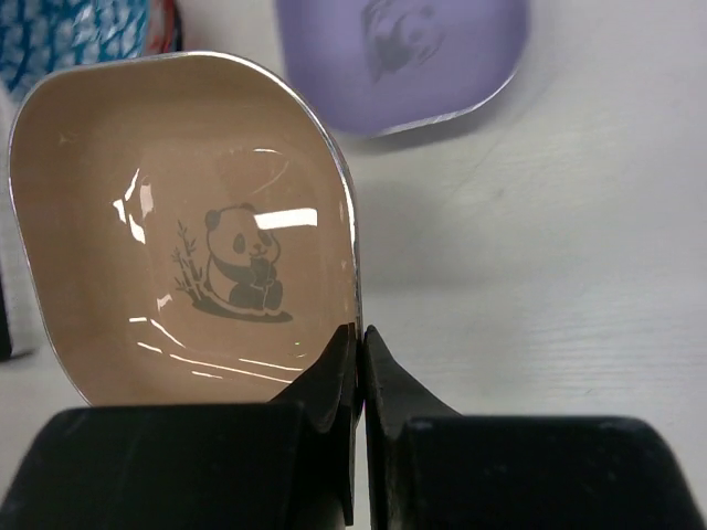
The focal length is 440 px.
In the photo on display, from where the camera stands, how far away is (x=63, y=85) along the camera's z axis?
14.8 cm

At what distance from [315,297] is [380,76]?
178mm

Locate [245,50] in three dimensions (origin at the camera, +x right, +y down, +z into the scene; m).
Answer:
(-0.083, -0.158, 0.307)

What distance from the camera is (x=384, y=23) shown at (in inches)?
10.94

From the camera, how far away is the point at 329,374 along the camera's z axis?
102 mm

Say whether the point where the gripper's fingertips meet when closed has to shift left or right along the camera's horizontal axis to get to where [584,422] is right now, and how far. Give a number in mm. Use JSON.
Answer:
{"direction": "right", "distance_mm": 19}

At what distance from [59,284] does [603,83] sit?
0.294 m

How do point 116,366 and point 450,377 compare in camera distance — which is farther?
point 450,377

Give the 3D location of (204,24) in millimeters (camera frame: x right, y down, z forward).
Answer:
(-115, -181, 315)

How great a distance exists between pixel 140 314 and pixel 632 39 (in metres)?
0.295

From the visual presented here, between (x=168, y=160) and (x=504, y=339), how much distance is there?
0.694 ft

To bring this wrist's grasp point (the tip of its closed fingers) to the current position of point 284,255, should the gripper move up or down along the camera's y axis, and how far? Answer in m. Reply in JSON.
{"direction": "up", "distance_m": 0.024}

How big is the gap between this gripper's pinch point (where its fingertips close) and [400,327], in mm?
144

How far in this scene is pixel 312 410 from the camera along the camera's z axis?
8.1 cm

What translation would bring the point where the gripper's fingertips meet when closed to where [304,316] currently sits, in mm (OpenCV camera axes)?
(-22, 0, 26)

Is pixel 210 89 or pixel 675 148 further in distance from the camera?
pixel 675 148

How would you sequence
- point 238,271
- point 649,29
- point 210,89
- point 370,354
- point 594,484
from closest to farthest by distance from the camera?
point 594,484, point 370,354, point 210,89, point 238,271, point 649,29

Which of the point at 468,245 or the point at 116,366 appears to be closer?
the point at 116,366

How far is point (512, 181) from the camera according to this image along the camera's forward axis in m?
0.263

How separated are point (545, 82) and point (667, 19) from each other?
67 mm

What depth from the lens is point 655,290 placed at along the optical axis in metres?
0.245

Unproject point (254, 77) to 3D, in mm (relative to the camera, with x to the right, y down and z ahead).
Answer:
(-35, -63, 139)

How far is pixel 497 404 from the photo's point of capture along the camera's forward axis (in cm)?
27.5

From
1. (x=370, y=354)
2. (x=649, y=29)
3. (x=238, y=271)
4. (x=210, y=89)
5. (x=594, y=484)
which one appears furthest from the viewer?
(x=649, y=29)

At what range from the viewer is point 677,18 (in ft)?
0.765

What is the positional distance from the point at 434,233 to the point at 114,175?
0.591 ft

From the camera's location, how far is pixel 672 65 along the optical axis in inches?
9.26
